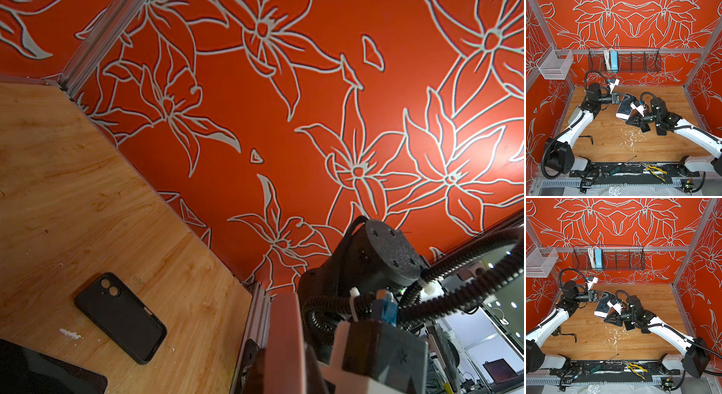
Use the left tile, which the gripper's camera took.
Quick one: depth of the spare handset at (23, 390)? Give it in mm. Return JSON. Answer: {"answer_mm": 295}
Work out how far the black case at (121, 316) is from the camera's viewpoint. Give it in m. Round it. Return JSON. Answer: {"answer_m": 0.43}
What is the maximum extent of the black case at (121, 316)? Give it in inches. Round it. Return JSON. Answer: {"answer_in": 6}
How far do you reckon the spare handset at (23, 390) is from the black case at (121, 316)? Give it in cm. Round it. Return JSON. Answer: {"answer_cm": 14}
